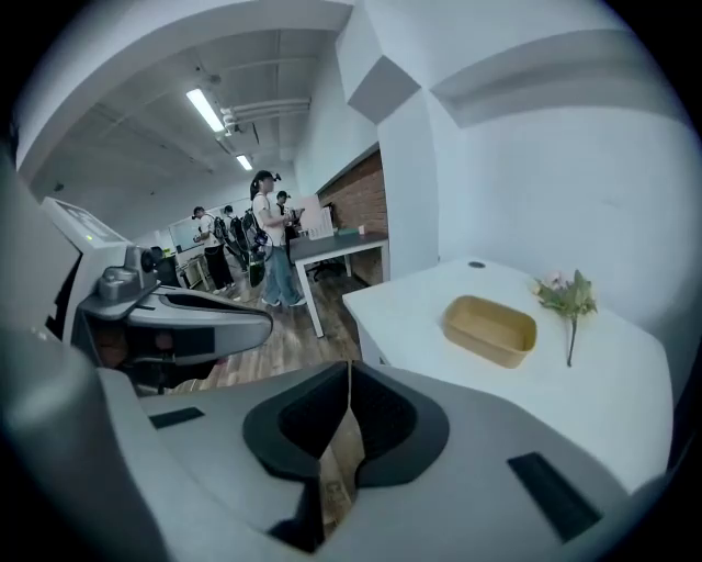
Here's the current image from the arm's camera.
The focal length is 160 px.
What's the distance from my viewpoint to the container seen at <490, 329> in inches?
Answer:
about 10.6 inches
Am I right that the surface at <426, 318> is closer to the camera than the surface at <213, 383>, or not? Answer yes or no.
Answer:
yes
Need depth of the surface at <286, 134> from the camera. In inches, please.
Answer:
about 123.0 inches
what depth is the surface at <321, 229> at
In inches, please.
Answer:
about 70.3 inches
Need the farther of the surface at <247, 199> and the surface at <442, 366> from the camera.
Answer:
the surface at <247, 199>
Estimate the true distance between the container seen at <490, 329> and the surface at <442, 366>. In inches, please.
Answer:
about 5.8 inches
